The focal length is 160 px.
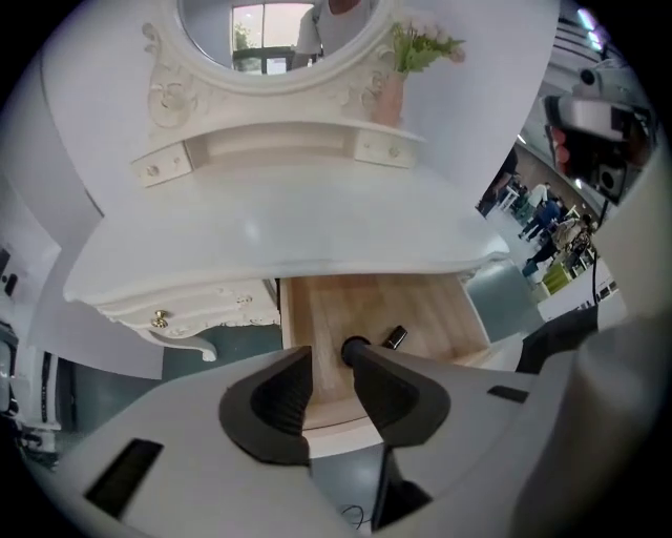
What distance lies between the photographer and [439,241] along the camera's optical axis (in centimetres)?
22.0

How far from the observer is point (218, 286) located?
0.19 m

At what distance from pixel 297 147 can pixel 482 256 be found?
0.48m

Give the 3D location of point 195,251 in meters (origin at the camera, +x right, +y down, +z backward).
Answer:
(-0.166, -0.021, -0.153)

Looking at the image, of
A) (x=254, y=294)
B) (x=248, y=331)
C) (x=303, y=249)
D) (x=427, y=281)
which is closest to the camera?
(x=303, y=249)

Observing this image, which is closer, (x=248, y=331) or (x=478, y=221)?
(x=478, y=221)

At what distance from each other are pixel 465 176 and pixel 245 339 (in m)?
1.28

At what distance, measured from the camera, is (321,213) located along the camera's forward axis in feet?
0.69

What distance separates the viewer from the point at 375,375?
0.261 ft

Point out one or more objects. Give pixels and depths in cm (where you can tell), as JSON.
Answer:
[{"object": "brass knob", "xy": [161, 318]}, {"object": "drawer", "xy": [336, 299], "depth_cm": 28.5}, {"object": "small black tube", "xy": [393, 337], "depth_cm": 24.3}]

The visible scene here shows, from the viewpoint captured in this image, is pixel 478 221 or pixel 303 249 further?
pixel 478 221

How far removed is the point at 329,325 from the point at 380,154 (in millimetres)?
396

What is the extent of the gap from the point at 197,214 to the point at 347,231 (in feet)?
0.72

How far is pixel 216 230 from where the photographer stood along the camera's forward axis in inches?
6.82

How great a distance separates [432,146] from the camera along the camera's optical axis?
1.373 ft

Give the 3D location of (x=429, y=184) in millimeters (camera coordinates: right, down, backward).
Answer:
(241, -215, -341)

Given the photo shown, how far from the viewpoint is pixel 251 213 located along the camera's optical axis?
196 millimetres

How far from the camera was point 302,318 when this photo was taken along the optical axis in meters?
0.26
